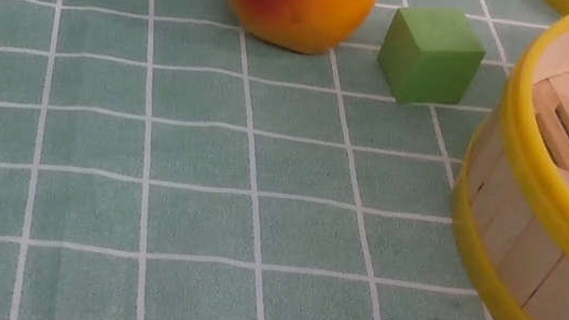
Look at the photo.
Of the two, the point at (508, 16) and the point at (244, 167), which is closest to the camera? point at (244, 167)
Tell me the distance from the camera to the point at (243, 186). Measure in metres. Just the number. 0.429
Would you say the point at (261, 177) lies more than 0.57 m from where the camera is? no
